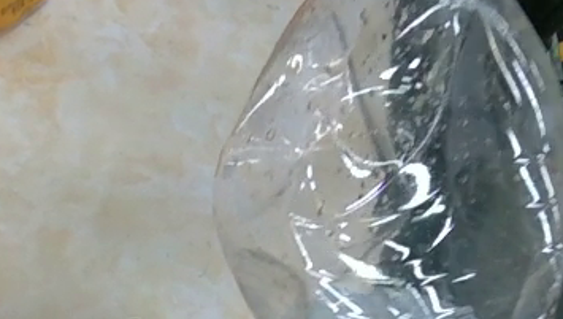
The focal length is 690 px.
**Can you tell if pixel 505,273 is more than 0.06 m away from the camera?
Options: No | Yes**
Yes

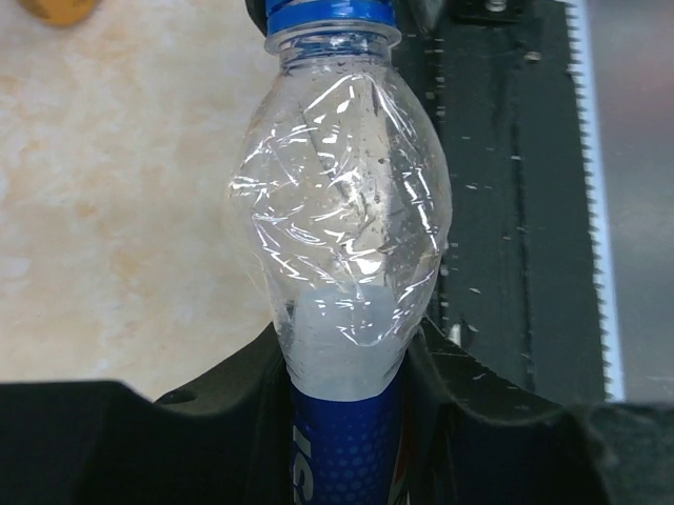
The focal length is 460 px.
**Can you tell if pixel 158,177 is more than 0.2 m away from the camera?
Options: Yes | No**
Yes

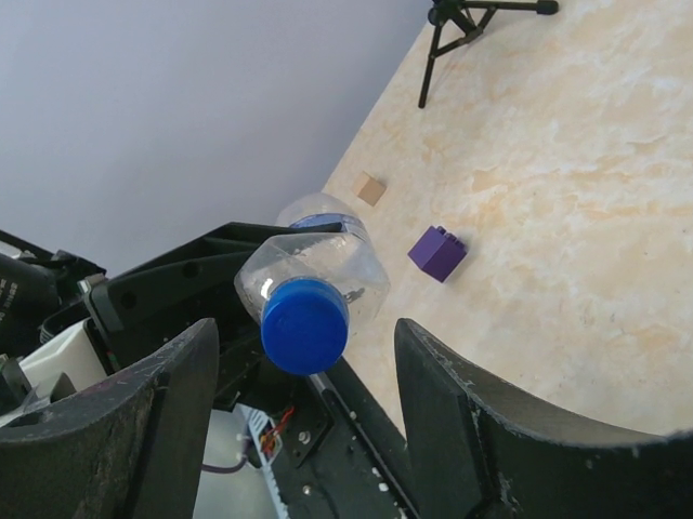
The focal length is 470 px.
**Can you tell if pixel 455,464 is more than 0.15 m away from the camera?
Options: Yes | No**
No

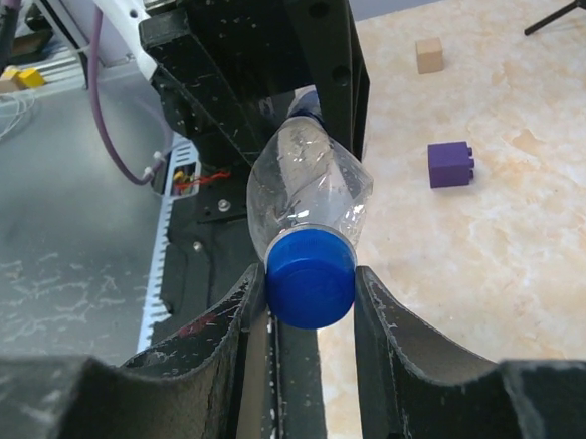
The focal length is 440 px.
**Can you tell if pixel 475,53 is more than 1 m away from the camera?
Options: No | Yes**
No

